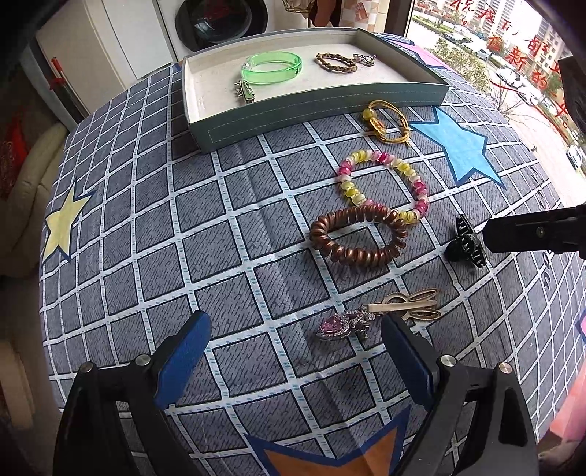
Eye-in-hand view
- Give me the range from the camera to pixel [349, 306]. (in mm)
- 130 mm from the camera.
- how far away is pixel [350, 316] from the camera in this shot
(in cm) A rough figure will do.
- 13 cm from the camera.
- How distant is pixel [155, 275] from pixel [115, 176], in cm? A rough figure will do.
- Straight line: 14 cm.
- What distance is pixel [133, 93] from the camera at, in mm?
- It's 237 mm away.
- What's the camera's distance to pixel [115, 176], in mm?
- 175 mm from the camera.
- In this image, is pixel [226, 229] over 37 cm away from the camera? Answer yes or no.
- no
